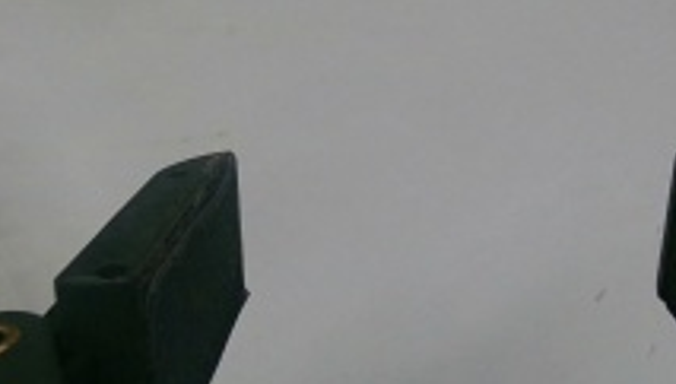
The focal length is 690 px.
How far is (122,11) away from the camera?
336 mm

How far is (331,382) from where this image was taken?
0.20 metres

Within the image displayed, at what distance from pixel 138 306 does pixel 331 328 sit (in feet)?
0.50

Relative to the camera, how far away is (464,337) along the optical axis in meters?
0.21

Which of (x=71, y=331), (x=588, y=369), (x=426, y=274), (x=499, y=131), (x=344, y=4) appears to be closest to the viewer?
(x=71, y=331)

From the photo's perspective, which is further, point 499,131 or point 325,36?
point 325,36

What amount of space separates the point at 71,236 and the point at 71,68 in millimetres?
97

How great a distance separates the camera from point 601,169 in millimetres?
249

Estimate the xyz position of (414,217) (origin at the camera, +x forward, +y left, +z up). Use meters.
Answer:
(0.242, -0.027, -0.009)

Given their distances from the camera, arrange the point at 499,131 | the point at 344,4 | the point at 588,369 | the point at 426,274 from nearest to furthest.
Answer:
the point at 588,369, the point at 426,274, the point at 499,131, the point at 344,4

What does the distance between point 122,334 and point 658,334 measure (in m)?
0.18

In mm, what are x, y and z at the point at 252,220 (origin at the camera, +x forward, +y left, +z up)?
(246, 30, -10)

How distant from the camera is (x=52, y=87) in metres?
0.30

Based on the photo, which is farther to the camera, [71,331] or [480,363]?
[480,363]

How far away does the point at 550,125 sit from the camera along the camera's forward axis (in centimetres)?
26.6

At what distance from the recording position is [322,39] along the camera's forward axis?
12.24 inches

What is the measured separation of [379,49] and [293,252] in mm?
113

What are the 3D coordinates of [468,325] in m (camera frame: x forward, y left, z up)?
(0.213, -0.041, -0.041)

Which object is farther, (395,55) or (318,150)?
(395,55)

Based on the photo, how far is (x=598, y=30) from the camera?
0.30 m

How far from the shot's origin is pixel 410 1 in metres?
0.33

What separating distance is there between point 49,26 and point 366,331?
222 mm

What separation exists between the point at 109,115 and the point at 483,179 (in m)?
0.15
